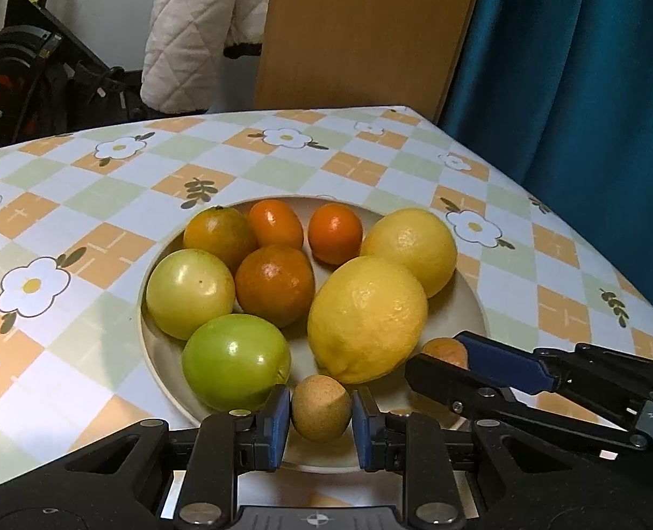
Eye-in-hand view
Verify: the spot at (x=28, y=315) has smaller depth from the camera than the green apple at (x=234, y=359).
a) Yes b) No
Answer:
b)
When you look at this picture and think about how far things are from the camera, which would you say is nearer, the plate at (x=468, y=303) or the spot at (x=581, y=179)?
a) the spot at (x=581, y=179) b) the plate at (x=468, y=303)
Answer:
b)
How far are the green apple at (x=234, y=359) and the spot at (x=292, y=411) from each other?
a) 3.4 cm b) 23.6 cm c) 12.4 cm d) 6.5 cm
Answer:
a)
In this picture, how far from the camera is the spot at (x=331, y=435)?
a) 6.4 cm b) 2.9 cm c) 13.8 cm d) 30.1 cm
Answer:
c)
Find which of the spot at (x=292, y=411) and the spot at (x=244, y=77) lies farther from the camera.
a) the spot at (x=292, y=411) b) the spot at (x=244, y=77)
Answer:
b)
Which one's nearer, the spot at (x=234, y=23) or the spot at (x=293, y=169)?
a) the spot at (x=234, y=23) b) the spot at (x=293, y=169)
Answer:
b)
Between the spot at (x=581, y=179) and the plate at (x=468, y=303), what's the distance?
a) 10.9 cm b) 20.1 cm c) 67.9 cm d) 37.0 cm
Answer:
d)
